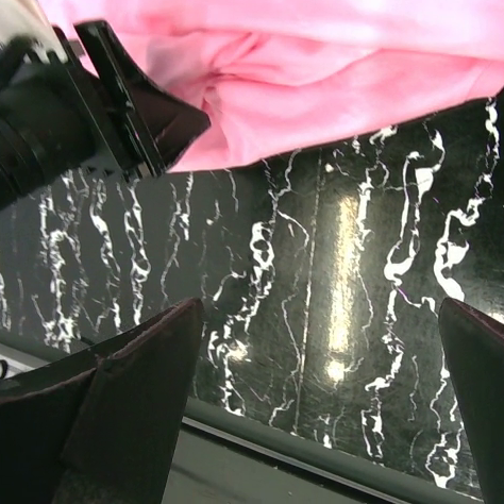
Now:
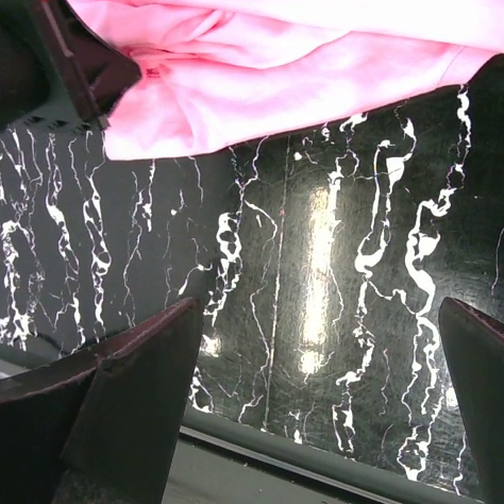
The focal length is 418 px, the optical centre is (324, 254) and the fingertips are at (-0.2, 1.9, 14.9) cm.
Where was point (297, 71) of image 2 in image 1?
[329, 88]
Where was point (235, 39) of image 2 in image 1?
[271, 60]
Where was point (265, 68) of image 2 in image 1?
[299, 85]
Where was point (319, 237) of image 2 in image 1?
[350, 246]
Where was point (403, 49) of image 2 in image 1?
[432, 64]
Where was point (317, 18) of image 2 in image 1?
[348, 37]
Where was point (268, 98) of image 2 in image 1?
[302, 113]
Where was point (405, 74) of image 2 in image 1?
[434, 89]
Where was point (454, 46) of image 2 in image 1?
[482, 60]
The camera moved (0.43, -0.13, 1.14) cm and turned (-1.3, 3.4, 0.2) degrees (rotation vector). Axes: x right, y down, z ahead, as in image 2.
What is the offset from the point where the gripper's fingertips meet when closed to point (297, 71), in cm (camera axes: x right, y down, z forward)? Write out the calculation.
Match in image 1: (329, 88)
Lens distortion: small
With the camera's turn undone = (329, 88) rotated by (1.3, -3.4, -0.2) degrees = (304, 77)
Parallax in x = 304 - 297 = 7 px, too small to triangulate
Estimated depth ≈ 31.5 cm
Right of the camera = (x - centre x) * depth / focal length = (297 - 324) * 31.5 / 418 = -2.0 cm
Down from the camera = (y - centre y) * depth / focal length = (71 - 254) * 31.5 / 418 = -13.8 cm
Offset = (right, down, depth) - fingertips = (-2.0, -13.8, 31.5) - (-0.2, 1.9, 14.9) = (-1.8, -15.7, 16.6) cm
Between the fingers? no
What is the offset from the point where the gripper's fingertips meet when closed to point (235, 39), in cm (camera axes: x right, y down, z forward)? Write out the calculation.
Match in image 1: (271, 60)
Lens distortion: small
With the camera's turn undone = (271, 60) rotated by (1.3, -3.4, -0.2) degrees = (244, 47)
Parallax in x = 244 - 235 = 9 px, too small to triangulate
Estimated depth ≈ 30.5 cm
Right of the camera ≈ -6.6 cm
Down from the camera ≈ -15.8 cm
Offset = (right, down, depth) - fingertips = (-6.6, -15.8, 30.5) - (-0.2, 1.9, 14.9) = (-6.4, -17.7, 15.6) cm
Between the fingers? no
